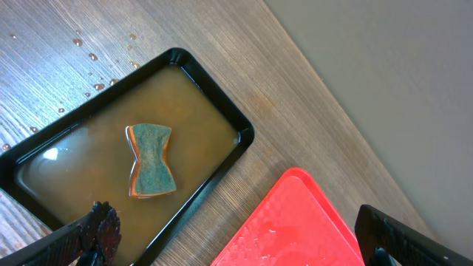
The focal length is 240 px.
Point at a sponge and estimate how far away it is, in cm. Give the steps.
Pixel: (151, 181)
Edges: (148, 124), (152, 196)
Span in the image = sqrt((152 - 148)**2 + (196 - 124)**2) = 72 px
Physical span ~ 9.1 cm
Depth = focal length * physical span / span in the image = 240 * 9.1 / 72 = 30.3 cm
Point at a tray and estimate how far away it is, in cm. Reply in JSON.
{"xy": [176, 56], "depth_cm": 36.9}
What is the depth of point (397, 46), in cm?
44.1
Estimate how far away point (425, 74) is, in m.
0.442
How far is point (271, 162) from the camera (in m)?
0.439
